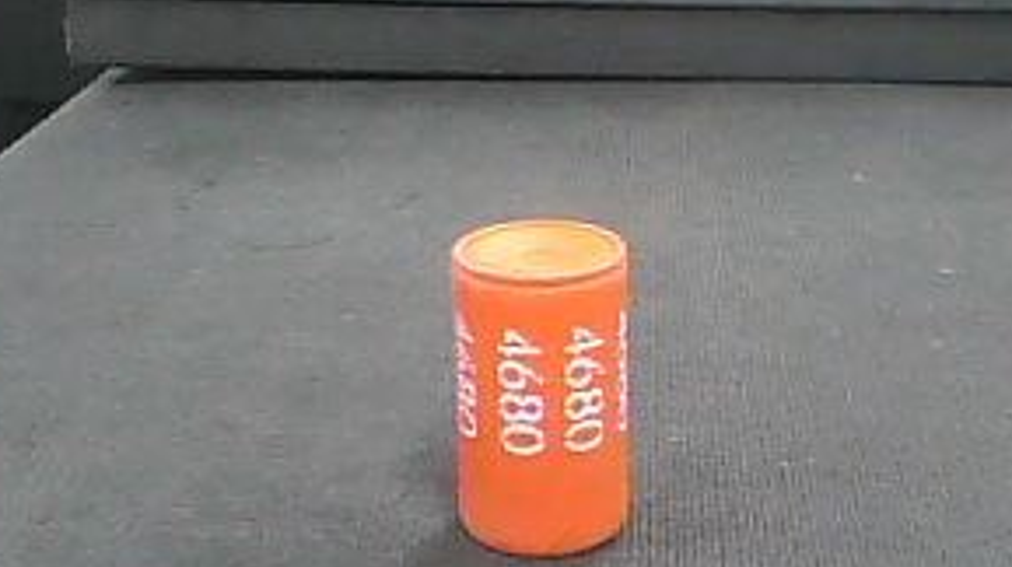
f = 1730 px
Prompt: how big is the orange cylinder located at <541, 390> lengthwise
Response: Roughly 89 mm

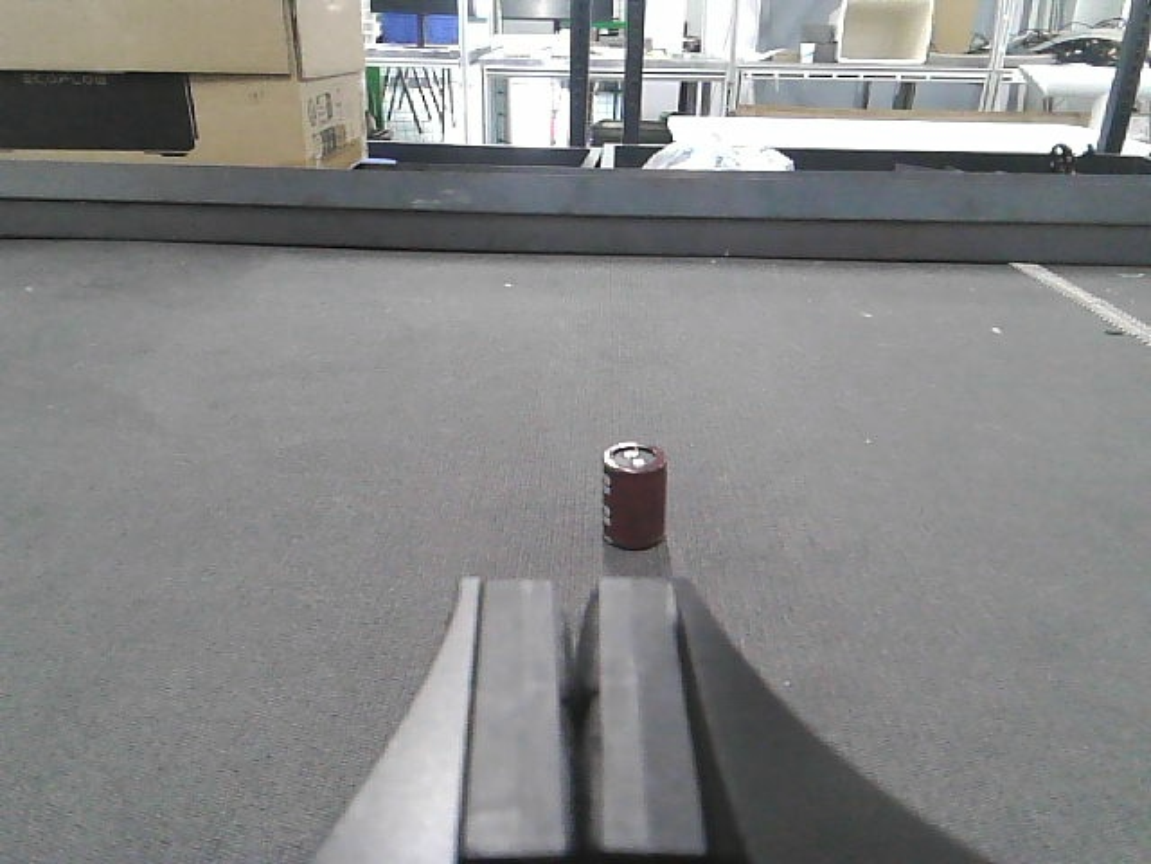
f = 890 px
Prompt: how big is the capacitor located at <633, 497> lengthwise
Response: Roughly 49 mm

